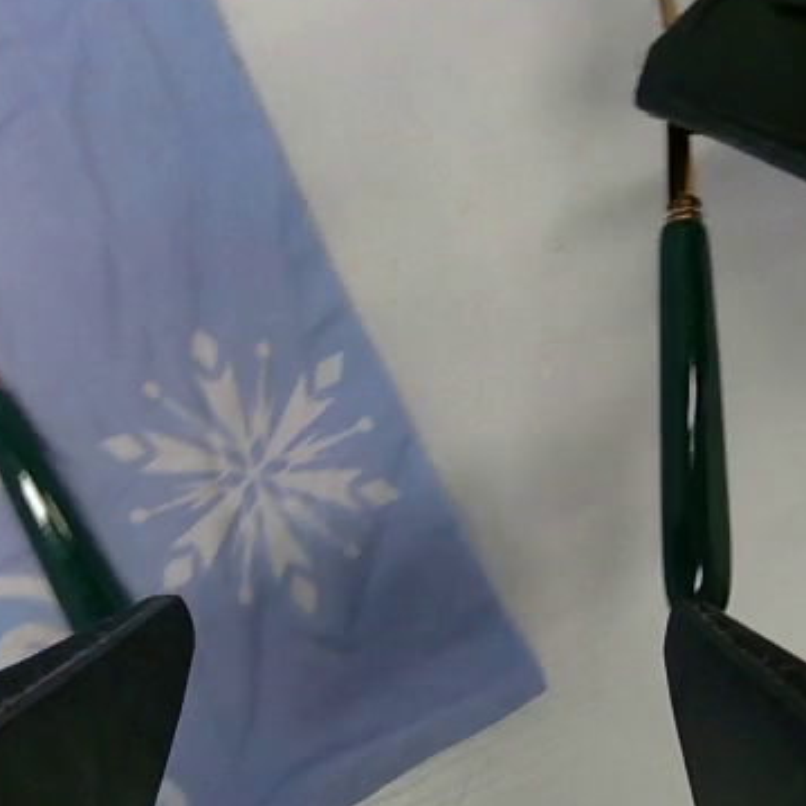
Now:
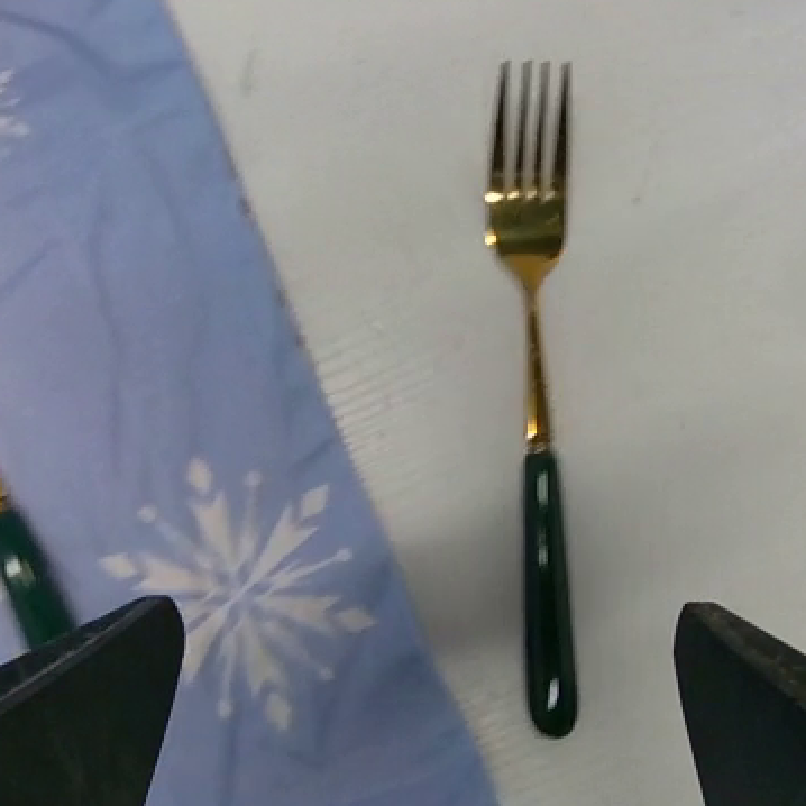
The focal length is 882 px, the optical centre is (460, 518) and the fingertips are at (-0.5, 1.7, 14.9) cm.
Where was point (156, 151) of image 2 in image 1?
out of view
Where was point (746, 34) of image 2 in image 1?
out of view
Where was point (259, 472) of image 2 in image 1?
[269, 342]
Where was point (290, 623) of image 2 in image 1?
[311, 499]
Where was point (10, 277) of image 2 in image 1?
out of view
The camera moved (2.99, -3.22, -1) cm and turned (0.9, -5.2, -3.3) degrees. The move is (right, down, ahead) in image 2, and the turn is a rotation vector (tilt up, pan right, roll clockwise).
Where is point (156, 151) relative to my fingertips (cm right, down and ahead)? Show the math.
Match in image 1: out of view, so can't triangulate
Depth ≈ 24.4 cm
Right of the camera ≈ -8.5 cm
Down from the camera ≈ -10.3 cm
Offset = (right, down, depth) - fingertips = (-8.5, -10.3, 24.4) - (-0.5, 1.7, 14.9) = (-8.0, -12.0, 9.5) cm
If I closed now, would that point be between the fingertips? no
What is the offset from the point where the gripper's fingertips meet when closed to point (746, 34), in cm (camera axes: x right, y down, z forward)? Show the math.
Match in image 1: out of view, so can't triangulate
Depth ≈ 26.8 cm
Right of the camera ≈ 8.8 cm
Down from the camera ≈ -14.9 cm
Offset = (right, down, depth) - fingertips = (8.8, -14.9, 26.8) - (-0.5, 1.7, 14.9) = (9.3, -16.6, 11.9) cm
If I closed now, would that point be between the fingertips? no
